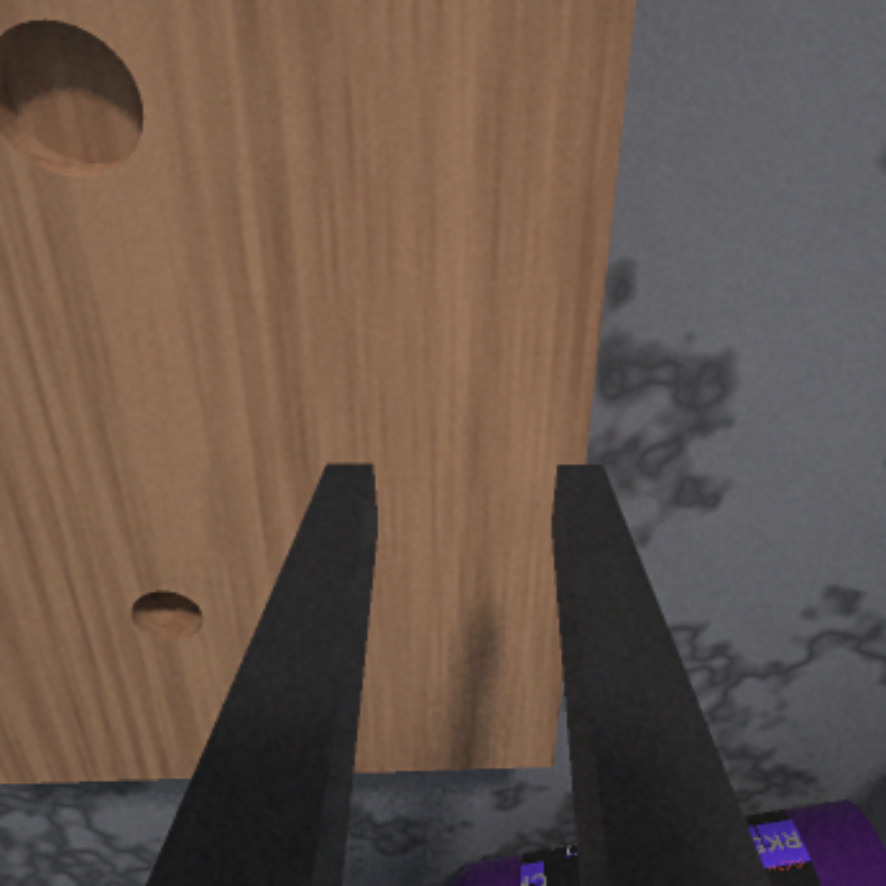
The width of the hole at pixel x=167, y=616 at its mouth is 0.4 in.
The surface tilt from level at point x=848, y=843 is 74 degrees.
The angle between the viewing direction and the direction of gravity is 34 degrees.
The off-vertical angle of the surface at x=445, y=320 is 90 degrees.
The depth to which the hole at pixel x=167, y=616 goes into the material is 0.3 in.
